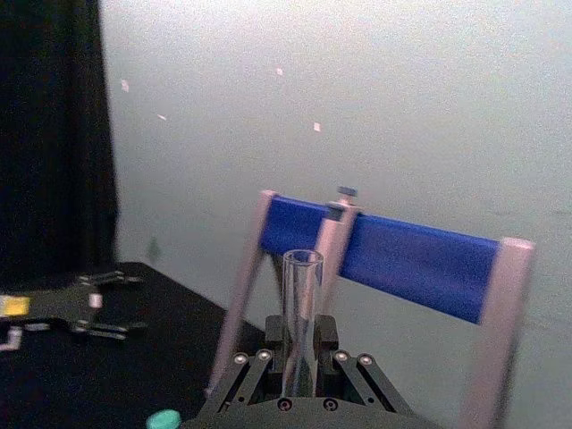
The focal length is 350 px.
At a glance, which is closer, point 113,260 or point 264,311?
point 264,311

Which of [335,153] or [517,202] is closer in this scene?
[517,202]

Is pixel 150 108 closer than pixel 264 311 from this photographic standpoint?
No

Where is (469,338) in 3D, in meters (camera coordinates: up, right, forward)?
(-0.144, 0.216, 0.406)

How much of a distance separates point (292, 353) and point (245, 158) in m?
0.513

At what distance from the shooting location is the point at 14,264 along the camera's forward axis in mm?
875

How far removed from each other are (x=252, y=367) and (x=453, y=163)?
0.354 metres

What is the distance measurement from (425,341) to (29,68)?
39.94 inches

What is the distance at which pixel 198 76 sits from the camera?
687 mm

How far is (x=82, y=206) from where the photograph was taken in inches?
37.27

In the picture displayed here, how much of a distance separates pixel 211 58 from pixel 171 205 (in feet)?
1.095

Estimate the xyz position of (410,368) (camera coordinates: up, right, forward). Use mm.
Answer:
(-201, 165, 456)

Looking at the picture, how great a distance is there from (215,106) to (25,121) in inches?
20.80

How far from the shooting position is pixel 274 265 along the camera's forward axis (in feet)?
1.609

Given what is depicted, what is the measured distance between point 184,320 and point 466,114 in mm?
560

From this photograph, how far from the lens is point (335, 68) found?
48.3cm

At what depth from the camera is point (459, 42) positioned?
37.7cm

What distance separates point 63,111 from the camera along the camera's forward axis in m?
0.897

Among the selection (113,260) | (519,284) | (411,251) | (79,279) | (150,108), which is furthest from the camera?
(113,260)

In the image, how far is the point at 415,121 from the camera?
0.419 m

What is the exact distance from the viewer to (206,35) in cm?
65.6

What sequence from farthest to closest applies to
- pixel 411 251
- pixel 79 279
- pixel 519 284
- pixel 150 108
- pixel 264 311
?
pixel 150 108, pixel 264 311, pixel 79 279, pixel 411 251, pixel 519 284

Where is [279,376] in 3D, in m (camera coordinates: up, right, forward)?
(-0.061, -0.002, 0.133)
